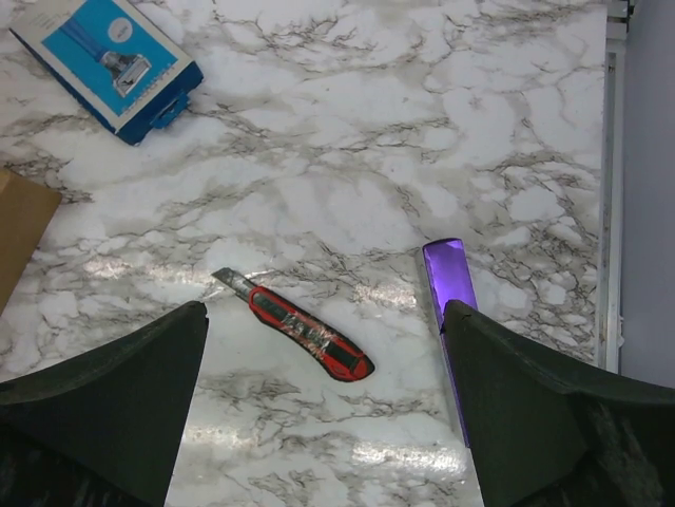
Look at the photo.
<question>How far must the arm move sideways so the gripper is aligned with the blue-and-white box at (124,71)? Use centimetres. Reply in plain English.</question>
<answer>Estimate: 23.0 cm to the left.</answer>
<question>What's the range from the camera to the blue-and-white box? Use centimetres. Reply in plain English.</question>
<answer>The camera is 45.4 cm from the blue-and-white box.</answer>
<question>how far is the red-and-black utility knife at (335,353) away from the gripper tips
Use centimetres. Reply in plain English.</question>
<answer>It's 27.5 cm.</answer>
